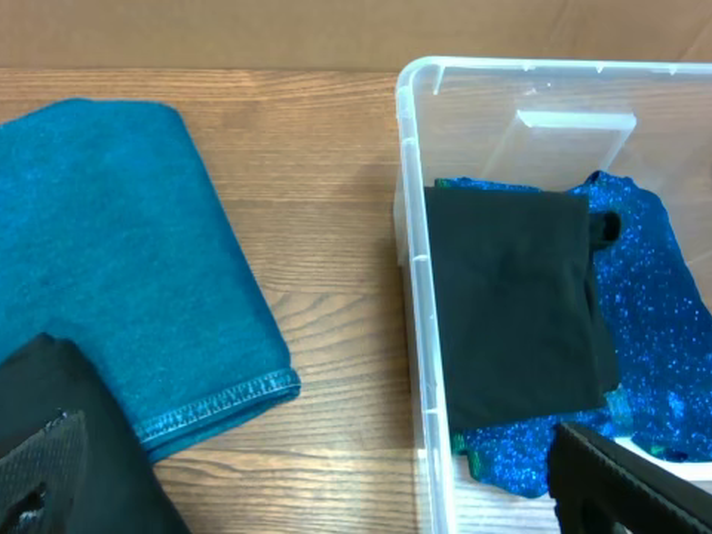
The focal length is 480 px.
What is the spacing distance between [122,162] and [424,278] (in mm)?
257

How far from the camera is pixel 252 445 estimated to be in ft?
1.102

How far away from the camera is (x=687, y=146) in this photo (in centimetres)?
40.7

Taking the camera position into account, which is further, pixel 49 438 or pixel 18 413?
pixel 18 413

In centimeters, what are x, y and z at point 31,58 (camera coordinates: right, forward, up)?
(-33.7, 47.0, 21.7)

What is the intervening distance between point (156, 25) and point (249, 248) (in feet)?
0.806

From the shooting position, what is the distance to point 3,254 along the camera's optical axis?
32.9 cm

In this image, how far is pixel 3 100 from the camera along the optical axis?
456mm

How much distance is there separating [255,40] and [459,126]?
23.9cm

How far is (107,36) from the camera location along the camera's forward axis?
0.455m

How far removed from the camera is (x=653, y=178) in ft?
1.470

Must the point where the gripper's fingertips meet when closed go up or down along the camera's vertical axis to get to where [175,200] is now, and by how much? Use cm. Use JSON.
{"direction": "up", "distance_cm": 8.4}

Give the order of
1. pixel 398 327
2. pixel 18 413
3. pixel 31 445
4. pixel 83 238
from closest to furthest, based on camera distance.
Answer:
pixel 31 445
pixel 18 413
pixel 83 238
pixel 398 327

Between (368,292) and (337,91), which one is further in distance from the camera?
(337,91)

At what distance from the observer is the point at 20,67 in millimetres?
478

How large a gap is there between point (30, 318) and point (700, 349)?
46.5 cm

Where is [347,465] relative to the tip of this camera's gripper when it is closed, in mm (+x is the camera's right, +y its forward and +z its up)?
(3, 243, -105)

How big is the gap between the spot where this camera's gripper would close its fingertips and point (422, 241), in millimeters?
184

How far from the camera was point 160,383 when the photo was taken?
30.2cm

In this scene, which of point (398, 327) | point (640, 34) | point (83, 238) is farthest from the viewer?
point (640, 34)

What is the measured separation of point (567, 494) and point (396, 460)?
268 millimetres

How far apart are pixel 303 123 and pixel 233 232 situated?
6.07 inches

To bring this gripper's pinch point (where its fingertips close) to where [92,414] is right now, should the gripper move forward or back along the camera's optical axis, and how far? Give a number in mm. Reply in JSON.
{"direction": "forward", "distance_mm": 174}

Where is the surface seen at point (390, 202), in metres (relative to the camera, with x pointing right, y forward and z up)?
(0.030, 0.441, 0.058)

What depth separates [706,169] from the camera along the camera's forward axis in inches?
15.77

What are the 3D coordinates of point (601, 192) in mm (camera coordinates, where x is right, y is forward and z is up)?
(194, 400, 60)
